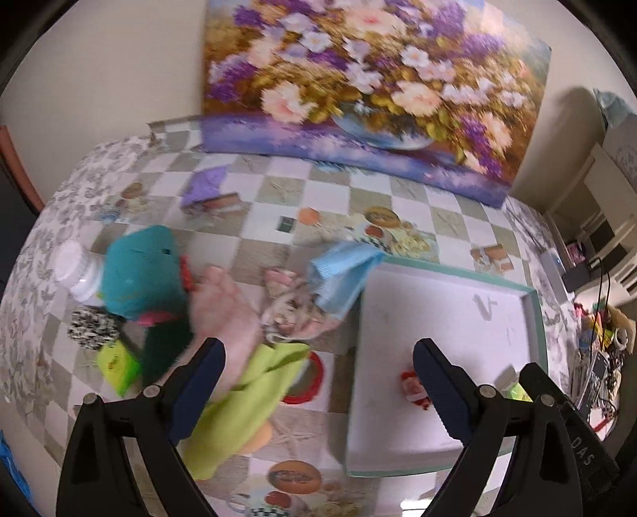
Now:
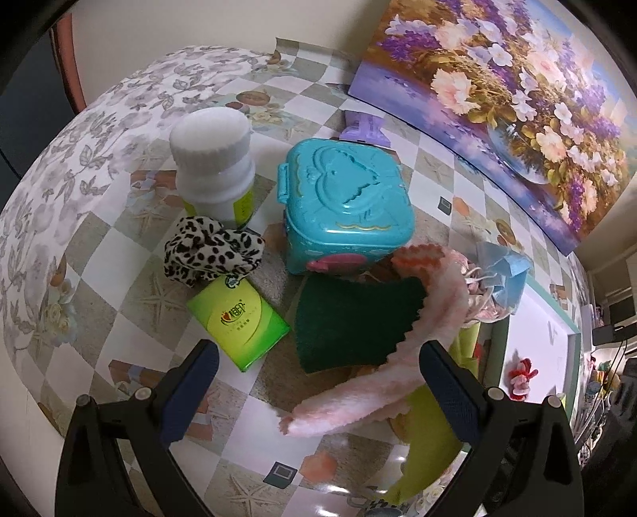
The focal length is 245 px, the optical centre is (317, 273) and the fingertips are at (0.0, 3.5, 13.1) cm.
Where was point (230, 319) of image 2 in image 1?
[112, 367]
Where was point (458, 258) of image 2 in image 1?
[278, 277]
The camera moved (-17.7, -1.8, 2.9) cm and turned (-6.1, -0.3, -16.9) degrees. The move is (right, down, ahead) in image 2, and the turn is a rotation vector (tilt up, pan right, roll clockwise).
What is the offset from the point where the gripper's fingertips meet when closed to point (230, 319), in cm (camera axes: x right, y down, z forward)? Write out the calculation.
In image 1: (112, 367)
Lens distortion: too large to triangulate
Depth by eye ≈ 15.7 cm
Right of the camera ≈ -5.9 cm
Down from the camera ≈ 3.2 cm
From the fingertips = (right, down, depth) − fingertips = (-5.9, 3.2, 15.7) − (0.0, 3.5, 13.1) = (-5.9, -0.3, 2.6) cm
Would the fingertips close on that exact spot? no
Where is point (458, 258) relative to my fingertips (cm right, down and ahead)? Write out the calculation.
In image 1: (278, 277)
Lens distortion: too large to triangulate
Depth by eye ≈ 21.6 cm
Right of the camera ≈ 14.1 cm
Down from the camera ≈ -1.5 cm
From the fingertips = (right, down, depth) − fingertips = (14.1, -1.5, 21.6) − (0.0, 3.5, 13.1) = (14.1, -5.0, 8.5) cm
Would the fingertips close on that exact spot? no
